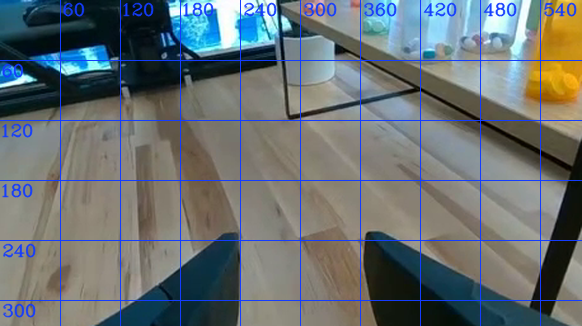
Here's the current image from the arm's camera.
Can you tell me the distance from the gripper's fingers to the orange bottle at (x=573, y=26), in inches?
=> Around 6.3 inches, I'd say.
